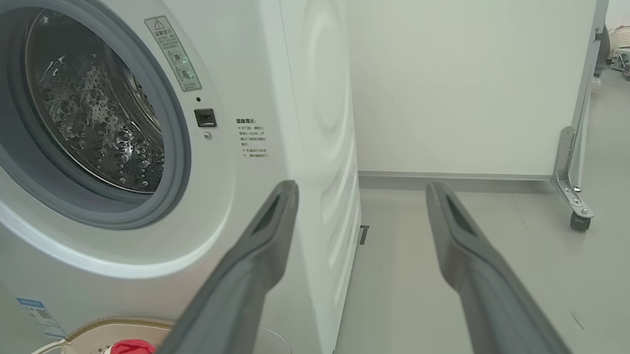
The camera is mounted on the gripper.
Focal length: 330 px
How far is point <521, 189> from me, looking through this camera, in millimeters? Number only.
944
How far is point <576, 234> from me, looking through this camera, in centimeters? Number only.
73.6
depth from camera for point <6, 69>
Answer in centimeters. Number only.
45.1
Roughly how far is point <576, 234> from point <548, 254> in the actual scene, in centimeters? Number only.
11.8
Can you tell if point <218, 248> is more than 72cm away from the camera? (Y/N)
N.
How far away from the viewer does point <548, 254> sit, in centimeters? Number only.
69.6
